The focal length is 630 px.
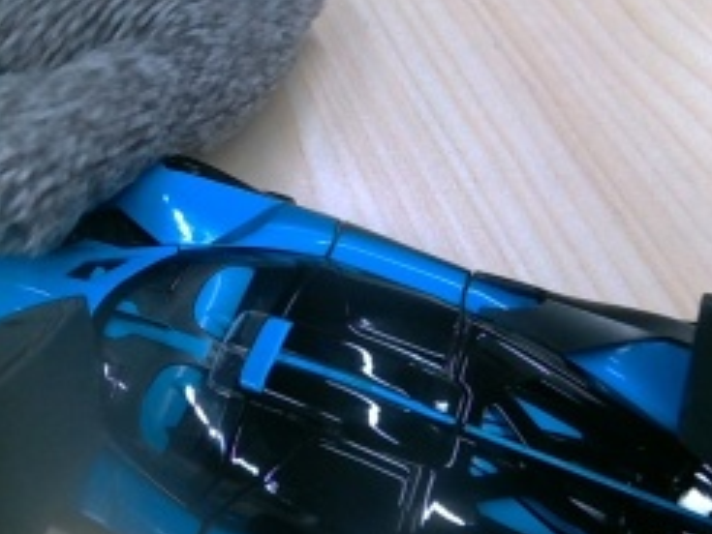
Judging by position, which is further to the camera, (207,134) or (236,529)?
(207,134)

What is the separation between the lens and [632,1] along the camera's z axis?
178 millimetres

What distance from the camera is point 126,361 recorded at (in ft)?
0.326

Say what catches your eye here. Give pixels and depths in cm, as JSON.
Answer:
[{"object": "cloth", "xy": [68, 100], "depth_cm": 11.0}]

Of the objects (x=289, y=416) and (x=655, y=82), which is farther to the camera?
(x=655, y=82)

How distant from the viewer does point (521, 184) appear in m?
0.149

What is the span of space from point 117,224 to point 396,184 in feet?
0.207

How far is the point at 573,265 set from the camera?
0.456 ft

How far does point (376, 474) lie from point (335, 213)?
0.236ft

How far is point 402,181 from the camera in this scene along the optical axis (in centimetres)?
14.8

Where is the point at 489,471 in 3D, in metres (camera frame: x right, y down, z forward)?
(0.018, 0.028, 0.085)

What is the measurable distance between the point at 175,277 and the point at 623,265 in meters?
0.095

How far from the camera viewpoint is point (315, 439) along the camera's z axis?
85 mm

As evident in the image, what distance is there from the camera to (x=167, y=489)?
0.297 ft

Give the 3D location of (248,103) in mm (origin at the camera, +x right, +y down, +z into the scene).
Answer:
(-23, -35, 137)

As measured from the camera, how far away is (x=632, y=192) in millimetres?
148

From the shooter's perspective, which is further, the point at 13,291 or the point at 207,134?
the point at 207,134

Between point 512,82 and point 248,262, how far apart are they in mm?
92
